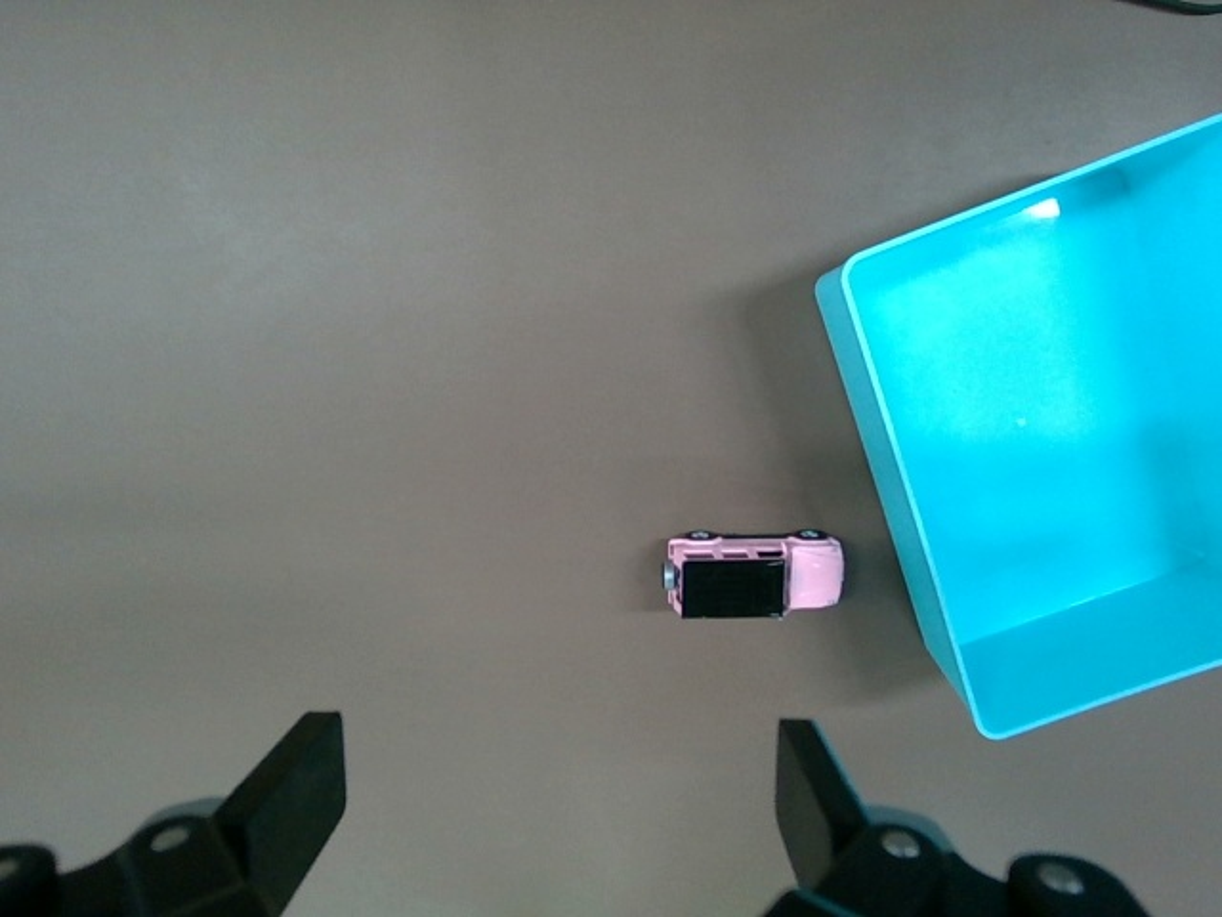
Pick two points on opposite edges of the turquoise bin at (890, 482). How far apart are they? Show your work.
True size ~ 32.4 cm
Edges: (1014, 194), (1167, 683)
Size in pixels = sqrt((1167 - 1014)**2 + (683 - 194)**2) = 512 px
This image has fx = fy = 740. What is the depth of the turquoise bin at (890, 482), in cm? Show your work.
Distance from the camera = focal length * true size / size in pixels = 740 * 32.4 / 512 = 46.8 cm
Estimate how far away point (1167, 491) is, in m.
0.532
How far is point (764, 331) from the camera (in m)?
0.516
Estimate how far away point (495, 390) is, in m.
0.523
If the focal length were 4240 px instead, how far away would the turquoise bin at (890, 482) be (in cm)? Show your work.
Distance from the camera = focal length * true size / size in pixels = 4240 * 32.4 / 512 = 268.3 cm
